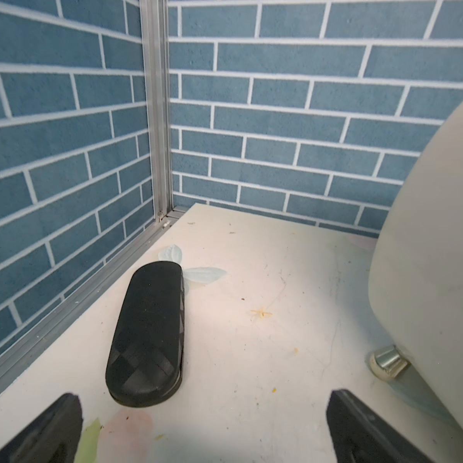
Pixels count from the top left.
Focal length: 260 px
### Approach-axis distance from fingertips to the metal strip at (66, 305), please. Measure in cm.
22.0

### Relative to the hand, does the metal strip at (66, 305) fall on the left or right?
left

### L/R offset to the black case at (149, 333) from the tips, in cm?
4.8 to the left

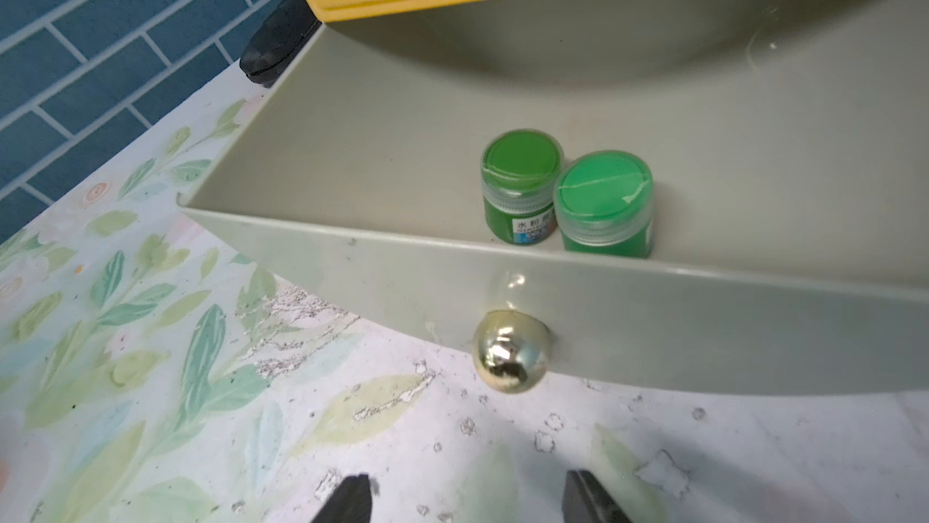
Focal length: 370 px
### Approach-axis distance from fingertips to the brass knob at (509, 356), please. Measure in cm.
1.9

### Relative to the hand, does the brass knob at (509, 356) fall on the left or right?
right

